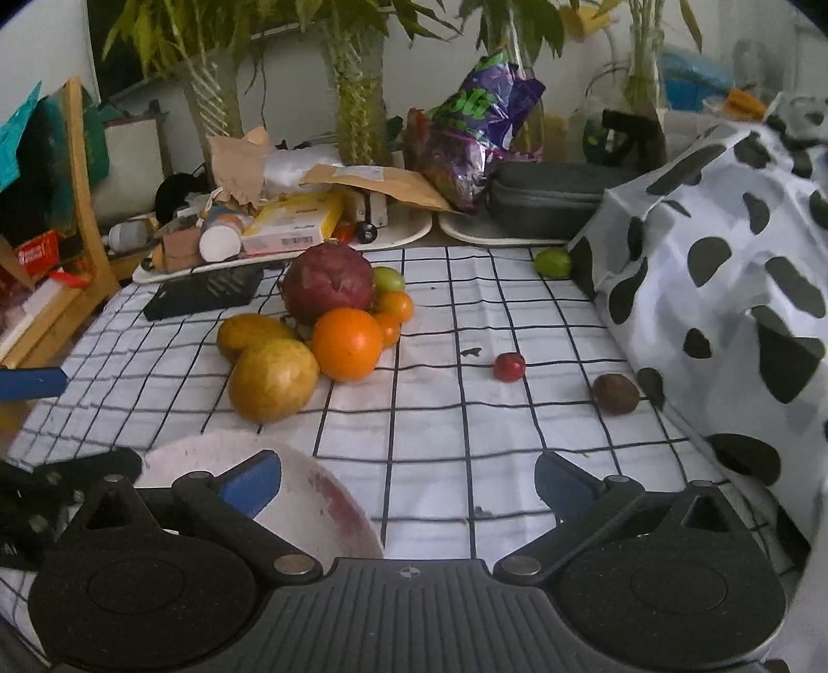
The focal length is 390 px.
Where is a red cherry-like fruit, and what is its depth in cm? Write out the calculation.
Position in the image: (510, 365)
Opposite edges: (493, 367), (526, 367)
Size in pixels = 526 - 493 = 33 px
True size: about 2.3 cm
Depth = focal length * true size / size in pixels = 390 * 2.3 / 33 = 27.2 cm
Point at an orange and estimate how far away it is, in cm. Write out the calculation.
Position in the image: (346, 344)
Opposite edges: (347, 307), (347, 381)
Size in pixels = 381 - 307 = 74 px
True size: about 5.1 cm
Depth = focal length * true size / size in pixels = 390 * 5.1 / 74 = 26.9 cm
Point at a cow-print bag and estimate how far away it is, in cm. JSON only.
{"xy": [703, 260], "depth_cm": 24.6}
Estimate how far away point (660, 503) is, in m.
0.07
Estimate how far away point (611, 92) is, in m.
0.46
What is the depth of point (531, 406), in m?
0.25
